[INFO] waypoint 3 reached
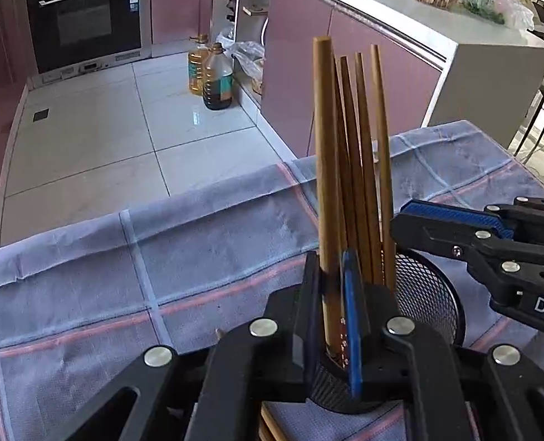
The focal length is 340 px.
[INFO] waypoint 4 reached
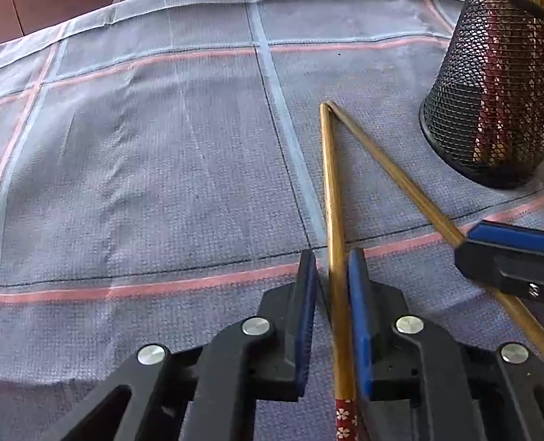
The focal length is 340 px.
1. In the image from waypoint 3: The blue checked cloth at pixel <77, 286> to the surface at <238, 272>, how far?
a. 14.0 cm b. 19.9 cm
a
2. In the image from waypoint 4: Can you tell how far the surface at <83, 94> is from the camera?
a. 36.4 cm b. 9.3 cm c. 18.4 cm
c
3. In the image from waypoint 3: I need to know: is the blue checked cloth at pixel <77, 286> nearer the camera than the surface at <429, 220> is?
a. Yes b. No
b
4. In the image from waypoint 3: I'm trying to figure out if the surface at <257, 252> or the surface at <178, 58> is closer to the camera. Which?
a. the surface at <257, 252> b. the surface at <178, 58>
a
